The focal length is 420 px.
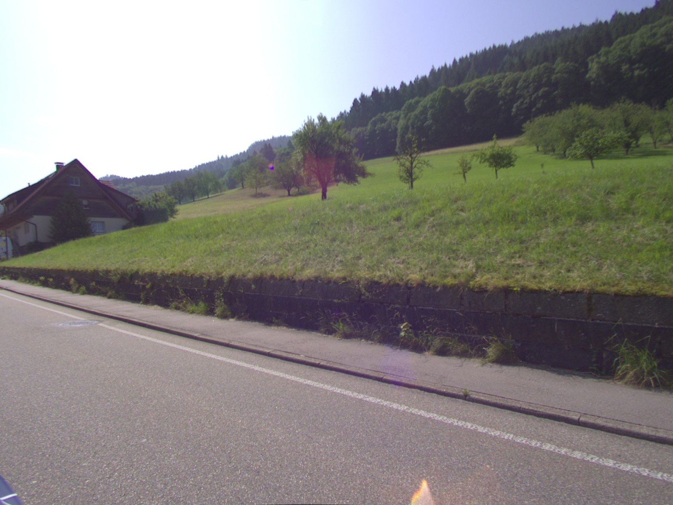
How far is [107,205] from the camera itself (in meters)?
52.3

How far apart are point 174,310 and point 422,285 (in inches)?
269

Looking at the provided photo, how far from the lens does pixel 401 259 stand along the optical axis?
722cm

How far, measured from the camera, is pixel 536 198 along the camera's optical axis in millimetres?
7668

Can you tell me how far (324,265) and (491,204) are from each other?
3.40 metres

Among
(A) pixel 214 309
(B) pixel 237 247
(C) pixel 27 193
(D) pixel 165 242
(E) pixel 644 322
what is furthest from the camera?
(C) pixel 27 193

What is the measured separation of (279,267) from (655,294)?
5.99m

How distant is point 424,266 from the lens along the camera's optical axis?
266 inches

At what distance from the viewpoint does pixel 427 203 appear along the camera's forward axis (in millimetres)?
9371

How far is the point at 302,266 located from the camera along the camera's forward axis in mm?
8284

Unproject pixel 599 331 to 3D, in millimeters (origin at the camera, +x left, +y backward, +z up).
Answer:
(-2985, -5021, -882)

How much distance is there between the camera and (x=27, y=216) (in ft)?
148

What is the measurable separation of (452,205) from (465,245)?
179cm

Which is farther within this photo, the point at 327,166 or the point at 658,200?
the point at 327,166

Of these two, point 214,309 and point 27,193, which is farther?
point 27,193

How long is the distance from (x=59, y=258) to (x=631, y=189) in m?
23.8

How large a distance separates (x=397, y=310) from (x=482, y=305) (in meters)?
1.25

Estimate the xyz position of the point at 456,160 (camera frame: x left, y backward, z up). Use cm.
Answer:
(-1629, -5877, 1219)

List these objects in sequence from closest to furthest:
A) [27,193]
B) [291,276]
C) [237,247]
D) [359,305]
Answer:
[359,305]
[291,276]
[237,247]
[27,193]

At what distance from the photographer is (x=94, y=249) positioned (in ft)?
61.9

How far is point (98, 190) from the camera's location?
5101cm

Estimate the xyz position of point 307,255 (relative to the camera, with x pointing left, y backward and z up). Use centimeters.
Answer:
(60, -858, -5)

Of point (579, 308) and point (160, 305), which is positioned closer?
point (579, 308)
